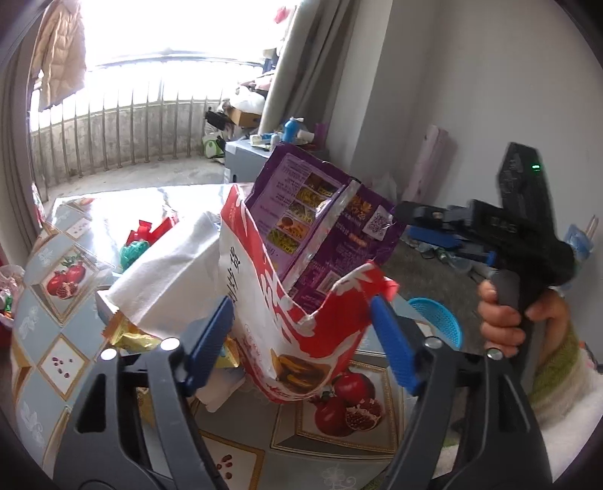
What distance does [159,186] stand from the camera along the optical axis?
58.80 inches

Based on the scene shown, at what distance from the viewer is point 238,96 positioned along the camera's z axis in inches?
57.35

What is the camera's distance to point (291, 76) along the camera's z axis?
49.81 inches

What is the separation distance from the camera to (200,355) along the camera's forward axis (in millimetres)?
74

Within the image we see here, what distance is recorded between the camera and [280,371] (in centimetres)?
12.4

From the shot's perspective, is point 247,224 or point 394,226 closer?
point 247,224

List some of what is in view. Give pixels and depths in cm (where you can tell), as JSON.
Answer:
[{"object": "purple snack bag", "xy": [324, 211], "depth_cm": 24.2}, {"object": "table", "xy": [57, 351]}, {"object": "red-and-white snack bag", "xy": [271, 302], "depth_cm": 11.3}, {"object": "yellow wrapper", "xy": [132, 336], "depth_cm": 12.9}]

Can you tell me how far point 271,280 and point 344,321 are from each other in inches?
1.62

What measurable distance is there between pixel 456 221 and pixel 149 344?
0.253 meters

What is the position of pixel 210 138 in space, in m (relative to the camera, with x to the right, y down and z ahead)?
(-0.942, -1.040, 2.069)

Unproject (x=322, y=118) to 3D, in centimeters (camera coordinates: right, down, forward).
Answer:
(14.8, -90.9, 155.0)

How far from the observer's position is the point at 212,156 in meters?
2.137

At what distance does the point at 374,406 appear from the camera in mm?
206

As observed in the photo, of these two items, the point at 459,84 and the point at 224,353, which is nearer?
the point at 224,353

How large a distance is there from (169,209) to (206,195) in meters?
0.105

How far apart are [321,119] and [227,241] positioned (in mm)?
1681

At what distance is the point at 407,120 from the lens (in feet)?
5.159

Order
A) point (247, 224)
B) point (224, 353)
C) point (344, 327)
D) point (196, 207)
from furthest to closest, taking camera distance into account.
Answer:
point (196, 207)
point (224, 353)
point (247, 224)
point (344, 327)
